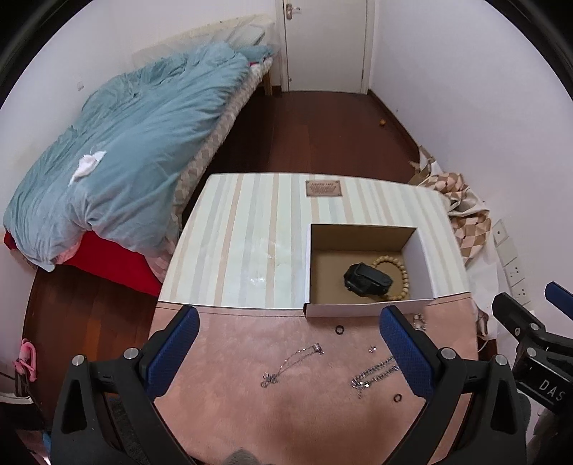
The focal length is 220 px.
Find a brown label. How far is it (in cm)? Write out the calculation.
Location: (323, 188)
Edge pixels: (306, 188), (341, 188)
Size in pixels = 341 − 306 = 35 px
Physical size ≈ 7.6 cm
Distance from the camera = focal length × physical size / size in pixels = 220 × 7.6 / 35 = 47.8 cm
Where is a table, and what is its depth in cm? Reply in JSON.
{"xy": [244, 233], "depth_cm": 40.1}
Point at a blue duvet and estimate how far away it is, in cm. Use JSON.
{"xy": [125, 150], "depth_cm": 35.3}
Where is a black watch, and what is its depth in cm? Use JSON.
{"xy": [367, 280], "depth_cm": 29.1}
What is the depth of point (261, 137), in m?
1.41
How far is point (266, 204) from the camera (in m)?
0.44
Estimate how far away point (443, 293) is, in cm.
31.2
